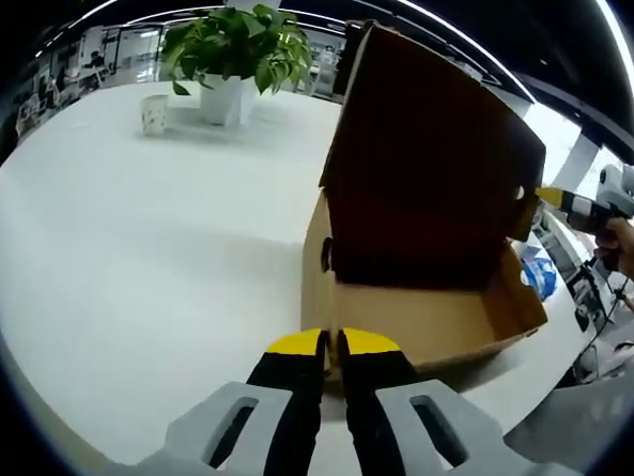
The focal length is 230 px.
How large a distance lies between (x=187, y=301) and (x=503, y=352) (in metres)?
0.410

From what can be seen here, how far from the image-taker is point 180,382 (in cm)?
13.3

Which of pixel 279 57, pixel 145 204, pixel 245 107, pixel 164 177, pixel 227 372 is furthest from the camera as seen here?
pixel 245 107

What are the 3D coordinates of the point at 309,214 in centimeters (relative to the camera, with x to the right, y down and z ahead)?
(-1.1, -3.3, 31.6)

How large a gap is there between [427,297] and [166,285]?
284 mm

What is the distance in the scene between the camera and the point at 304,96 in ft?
2.850

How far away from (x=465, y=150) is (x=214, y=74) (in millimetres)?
460

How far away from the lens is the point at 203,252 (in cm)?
22.6

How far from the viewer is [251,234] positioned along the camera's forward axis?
0.263 meters

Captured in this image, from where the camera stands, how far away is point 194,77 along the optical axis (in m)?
0.386

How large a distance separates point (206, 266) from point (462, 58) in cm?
718.4

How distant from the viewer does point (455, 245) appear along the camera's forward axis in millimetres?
249

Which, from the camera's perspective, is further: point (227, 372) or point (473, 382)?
point (473, 382)

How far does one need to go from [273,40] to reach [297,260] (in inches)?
17.12

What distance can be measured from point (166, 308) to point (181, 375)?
66mm

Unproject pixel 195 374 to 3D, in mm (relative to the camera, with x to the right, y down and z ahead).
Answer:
(-103, 114, 143)

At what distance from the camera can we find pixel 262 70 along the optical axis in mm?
316

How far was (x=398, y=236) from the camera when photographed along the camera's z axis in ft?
0.785

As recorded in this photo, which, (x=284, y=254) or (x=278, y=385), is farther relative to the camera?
(x=284, y=254)

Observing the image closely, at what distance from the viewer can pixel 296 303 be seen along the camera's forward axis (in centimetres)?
21.8

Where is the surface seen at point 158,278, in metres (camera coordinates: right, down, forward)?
(-0.163, 0.043, 0.188)

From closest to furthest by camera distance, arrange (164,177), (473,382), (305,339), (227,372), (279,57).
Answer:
1. (305,339)
2. (227,372)
3. (473,382)
4. (164,177)
5. (279,57)
